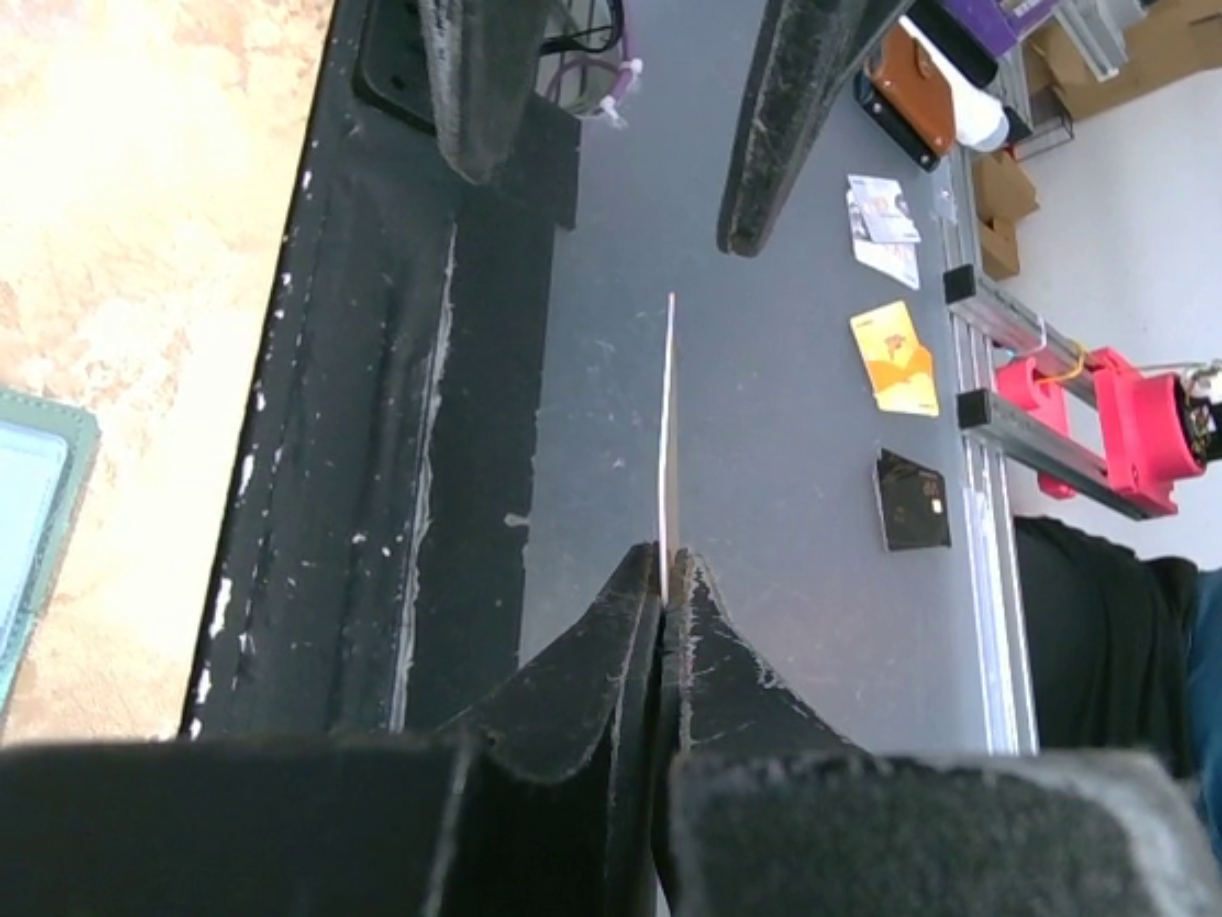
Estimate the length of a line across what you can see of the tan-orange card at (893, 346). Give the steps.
Actual span ≈ 8.0 cm
Endpoints: (881, 309), (915, 413)
Apparent span = √((915 − 881)² + (413 − 309)²) = 109 px
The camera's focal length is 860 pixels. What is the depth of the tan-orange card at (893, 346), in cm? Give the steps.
Distance = focal length × actual span ÷ apparent span = 860 × 8.0 ÷ 109 = 63.1 cm
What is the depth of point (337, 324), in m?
0.32
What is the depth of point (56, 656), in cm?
23.2
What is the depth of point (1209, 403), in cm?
85.2
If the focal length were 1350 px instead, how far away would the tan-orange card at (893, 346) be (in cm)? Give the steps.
Distance = focal length × actual span ÷ apparent span = 1350 × 8.0 ÷ 109 = 99.1 cm
